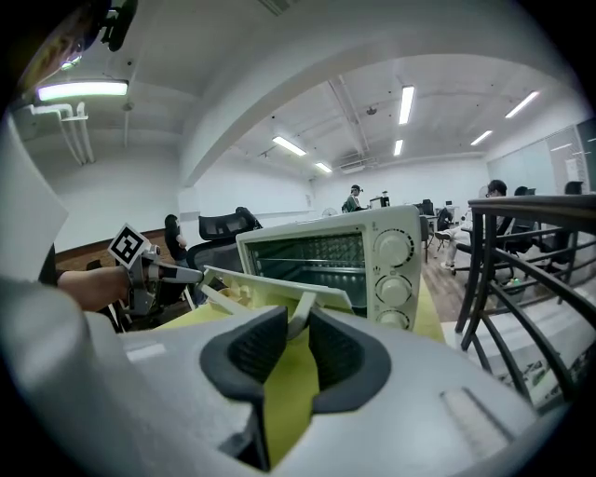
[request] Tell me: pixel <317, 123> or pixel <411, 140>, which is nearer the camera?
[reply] pixel <317, 123>
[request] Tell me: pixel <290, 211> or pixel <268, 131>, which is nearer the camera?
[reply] pixel <268, 131>
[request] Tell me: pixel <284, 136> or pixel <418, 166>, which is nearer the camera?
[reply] pixel <284, 136>
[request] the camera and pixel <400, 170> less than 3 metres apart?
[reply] No
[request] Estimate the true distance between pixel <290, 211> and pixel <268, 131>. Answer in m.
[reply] 2.6
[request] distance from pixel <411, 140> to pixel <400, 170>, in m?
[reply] 1.2
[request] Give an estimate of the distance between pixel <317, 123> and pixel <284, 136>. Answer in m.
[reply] 0.9
